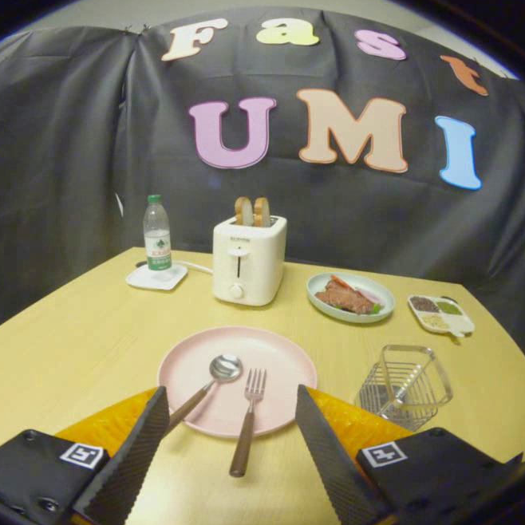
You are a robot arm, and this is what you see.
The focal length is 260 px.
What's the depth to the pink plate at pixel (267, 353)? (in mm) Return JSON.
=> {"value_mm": 385}
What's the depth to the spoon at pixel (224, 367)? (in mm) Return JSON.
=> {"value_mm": 349}
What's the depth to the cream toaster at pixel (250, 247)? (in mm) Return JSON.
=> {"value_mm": 459}
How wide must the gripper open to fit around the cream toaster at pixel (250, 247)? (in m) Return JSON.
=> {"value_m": 0.134}
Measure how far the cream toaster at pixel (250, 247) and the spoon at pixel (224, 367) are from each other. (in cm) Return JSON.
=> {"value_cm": 24.0}
